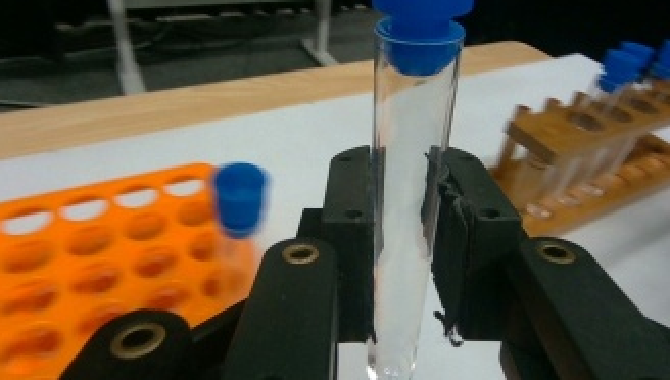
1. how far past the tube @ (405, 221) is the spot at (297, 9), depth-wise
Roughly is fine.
2.16 m.
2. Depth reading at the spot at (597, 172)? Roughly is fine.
0.30 m.
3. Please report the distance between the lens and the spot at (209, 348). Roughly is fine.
0.07 m.
